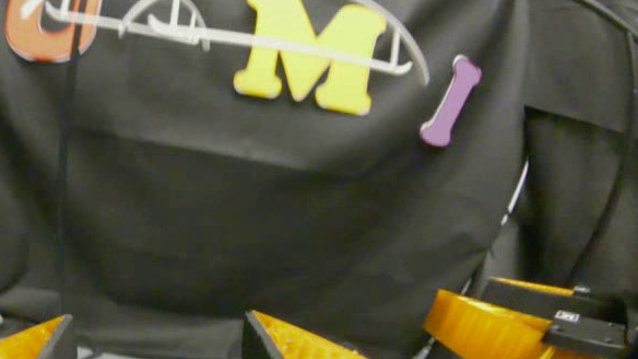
How long would a straight line from the spot at pixel (384, 223) to the spot at pixel (39, 142) be (centimetres)? Just the number. 90.5
checking depth order, the spot at pixel (39, 142) or the spot at pixel (315, 315) nearer the camera? spot at pixel (39, 142)
distance camera the spot at pixel (177, 54)
(Unit: centimetres) Just the number. 65.7
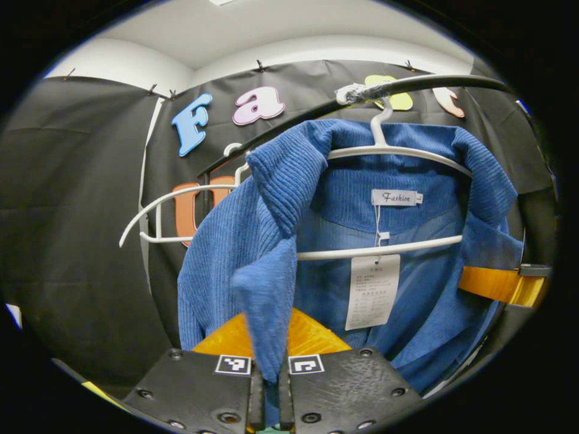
How long would a straight line from the blue ribbed corduroy jacket @ (249, 242) to the spot at pixel (303, 270) be (centimetres)? Just the number. 5.6
checking depth order, the spot at pixel (196, 151) or the blue ribbed corduroy jacket @ (249, 242) nearer the camera? blue ribbed corduroy jacket @ (249, 242)
distance camera the spot at pixel (158, 217)
(Unit: centimetres) Just the number. 21.5
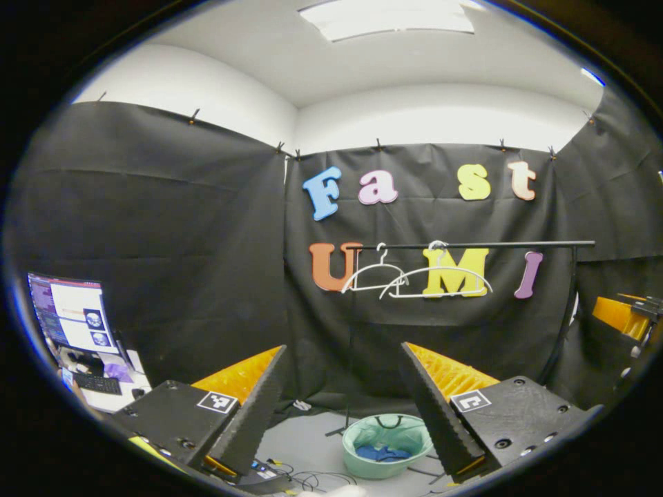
How long would a straight line from the spot at pixel (189, 257) to the spot at pixel (492, 280) be (centimetres)? Just the number. 132.7
checking depth order, the spot at pixel (530, 240) or the spot at pixel (298, 123) nearer the camera? spot at pixel (530, 240)
distance camera the spot at pixel (481, 309)
(Unit: centimetres) Just the number. 81.3
